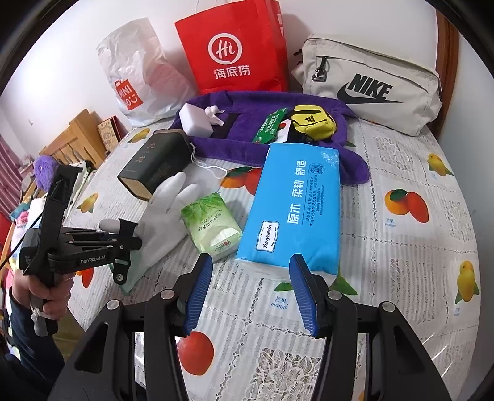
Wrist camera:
Prompt: Where is the yellow pouch located with respect to the camera? Answer as x, y, z in cm, with axes x right, y up, z backward.
Response: [10.5, 14.7, -29.0]

Prompt: Please state where the white glove is relative to the camera as three numbers (x, y, z) in cm, using axes x right, y up, z backward.
Response: [-11.5, 0.0, -24.4]

